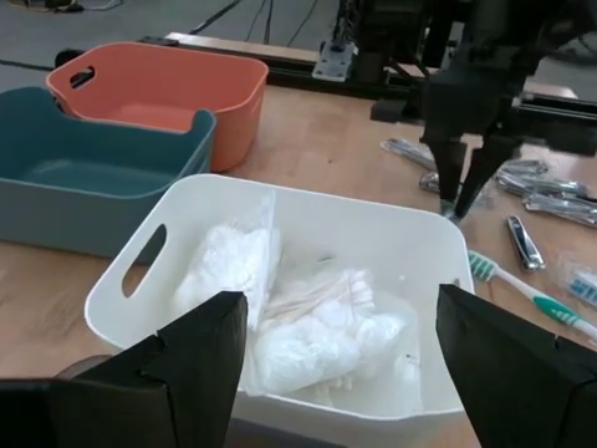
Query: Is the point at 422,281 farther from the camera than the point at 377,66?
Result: no
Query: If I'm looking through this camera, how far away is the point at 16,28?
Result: 317.6 centimeters
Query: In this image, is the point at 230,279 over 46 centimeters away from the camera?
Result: no
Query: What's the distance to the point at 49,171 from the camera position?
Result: 40.2 centimeters
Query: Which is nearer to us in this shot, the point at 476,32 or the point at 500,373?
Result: the point at 500,373
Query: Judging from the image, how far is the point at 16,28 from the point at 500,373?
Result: 414.1 centimeters
